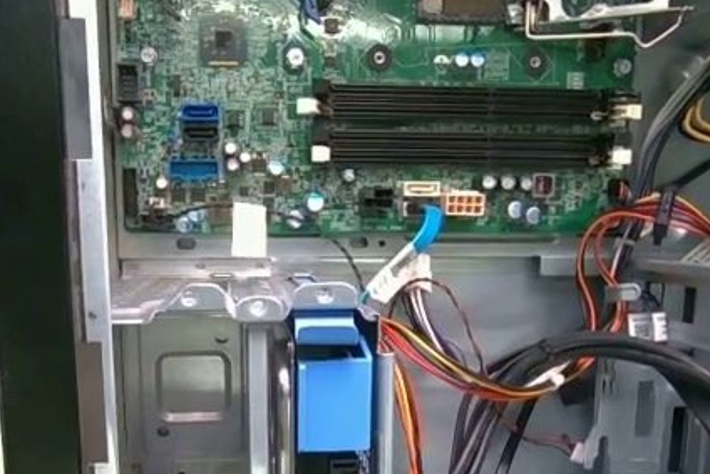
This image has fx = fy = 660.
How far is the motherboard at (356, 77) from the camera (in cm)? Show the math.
Real size ≈ 25.0 cm
Edge pixels: (114, 77), (630, 77)
Size in the image = 630 - 114 = 516 px
Depth = focal length × real size / size in the image = 660 × 25.0 / 516 = 32.0 cm
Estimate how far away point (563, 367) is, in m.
0.309
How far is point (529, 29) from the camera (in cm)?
31.6
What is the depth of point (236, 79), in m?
0.311
